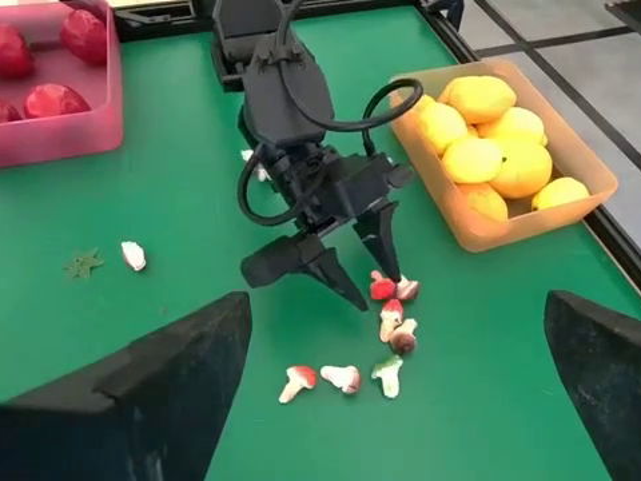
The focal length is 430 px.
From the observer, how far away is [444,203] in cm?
49.2

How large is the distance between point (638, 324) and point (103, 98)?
69.4cm

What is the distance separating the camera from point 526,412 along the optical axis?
1.264 ft

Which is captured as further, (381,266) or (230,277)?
(230,277)

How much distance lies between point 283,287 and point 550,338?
0.38 m

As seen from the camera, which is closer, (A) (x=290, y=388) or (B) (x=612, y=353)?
(B) (x=612, y=353)

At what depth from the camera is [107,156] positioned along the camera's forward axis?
22.66 inches

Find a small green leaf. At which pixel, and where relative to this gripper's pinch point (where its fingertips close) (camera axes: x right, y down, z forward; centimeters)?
[82, 262], offset (-27.2, 0.5, 37.8)

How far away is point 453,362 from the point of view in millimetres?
413

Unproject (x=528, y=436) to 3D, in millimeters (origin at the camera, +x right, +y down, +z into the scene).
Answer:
(186, 175, 373)

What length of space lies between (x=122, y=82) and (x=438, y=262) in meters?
0.53

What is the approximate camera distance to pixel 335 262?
0.39 metres

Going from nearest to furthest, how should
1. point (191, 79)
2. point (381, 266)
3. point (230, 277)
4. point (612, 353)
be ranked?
point (612, 353) < point (381, 266) < point (230, 277) < point (191, 79)

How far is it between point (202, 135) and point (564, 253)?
480mm

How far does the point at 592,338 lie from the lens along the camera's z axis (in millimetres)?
83

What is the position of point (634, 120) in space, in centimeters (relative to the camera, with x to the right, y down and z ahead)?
(150.4, -57.2, 194.9)

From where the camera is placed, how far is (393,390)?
39.3 cm

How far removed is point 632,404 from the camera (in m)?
0.07
